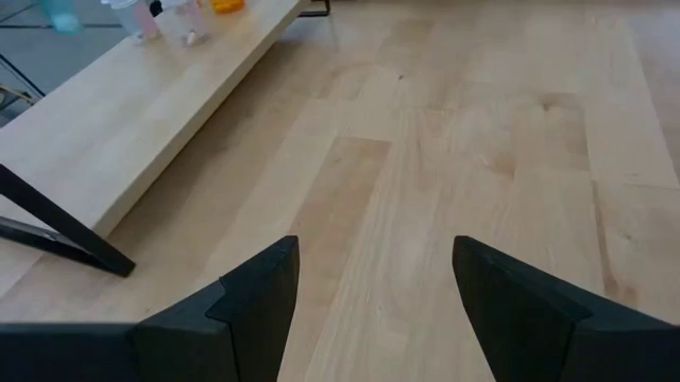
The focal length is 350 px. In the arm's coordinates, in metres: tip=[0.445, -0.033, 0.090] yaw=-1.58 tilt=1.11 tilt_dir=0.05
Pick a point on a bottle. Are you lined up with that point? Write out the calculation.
Bottle: at (142, 20)
Spot straight below the gripper: (386, 356)
Error right in the image ≈ -0.234 m
Error up in the image ≈ 0.334 m
Image right, in the arm's axes = (cos(yaw), sin(yaw)) = (cos(-1.58), sin(-1.58)) = (-0.009, -1.000)
Image up, in the arm's axes = (-sin(yaw), cos(yaw)) = (1.000, -0.009)
Move = error right * image right + error up * image up = -0.234 * (-0.009, -1.000) + 0.334 * (1.000, -0.009) = (0.336, 0.231) m
New position = tip + move = (0.445, -0.033) + (0.336, 0.231) = (0.781, 0.198) m
Length of the move = sqrt(0.336^2 + 0.231^2) = 0.408 m
Lined up (within 0.02 m)? 0.408 >= 0.02, so no
